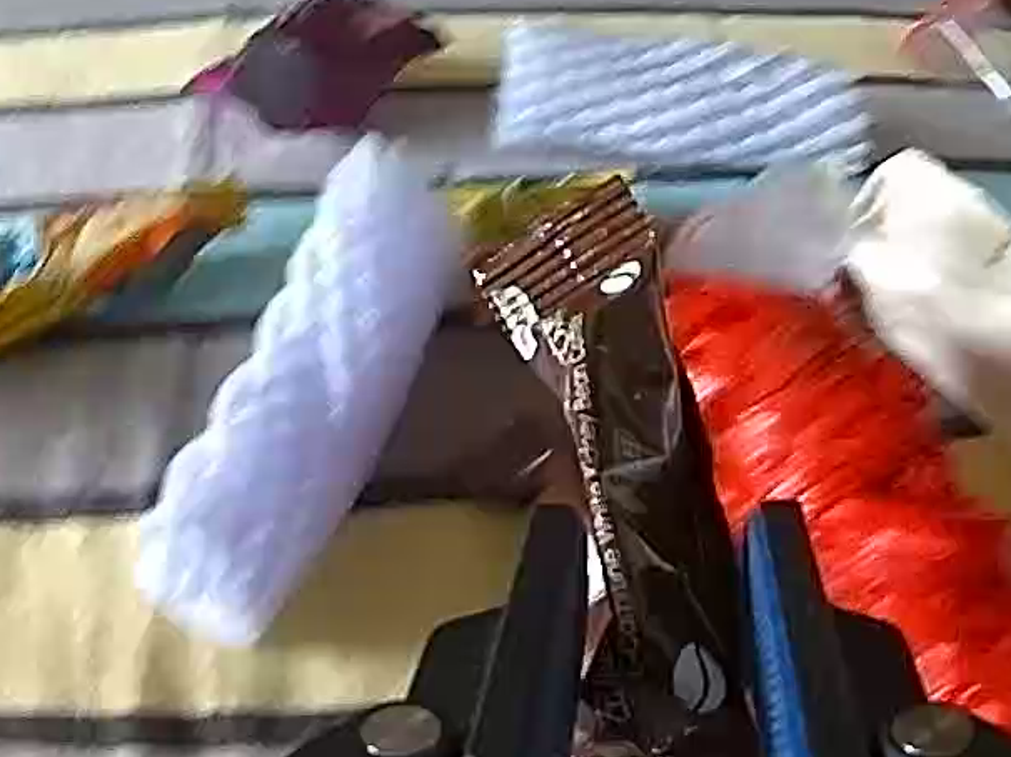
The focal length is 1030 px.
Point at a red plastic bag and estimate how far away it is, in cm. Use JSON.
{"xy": [843, 457], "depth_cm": 17.5}
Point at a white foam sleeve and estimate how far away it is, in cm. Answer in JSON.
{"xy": [326, 391], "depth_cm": 19.0}
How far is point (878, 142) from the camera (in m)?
0.335
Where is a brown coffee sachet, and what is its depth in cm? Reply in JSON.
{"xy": [618, 391], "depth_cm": 13.0}
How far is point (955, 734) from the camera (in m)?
0.075
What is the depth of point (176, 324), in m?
0.229
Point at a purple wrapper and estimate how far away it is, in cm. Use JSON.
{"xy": [317, 57], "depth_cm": 26.1}
